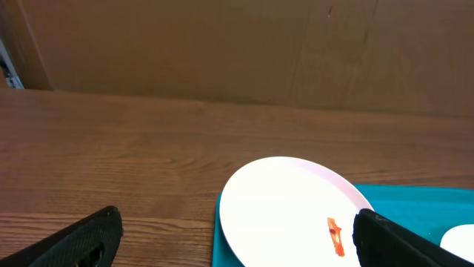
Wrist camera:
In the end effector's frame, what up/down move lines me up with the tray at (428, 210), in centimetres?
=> 17.3 cm down
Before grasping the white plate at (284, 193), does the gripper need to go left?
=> no
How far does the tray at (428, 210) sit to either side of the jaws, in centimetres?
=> 26.9 cm to the right
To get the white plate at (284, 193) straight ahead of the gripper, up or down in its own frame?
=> down
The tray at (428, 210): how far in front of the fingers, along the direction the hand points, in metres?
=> 0.186 m
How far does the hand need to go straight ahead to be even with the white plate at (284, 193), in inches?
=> 7.3 in
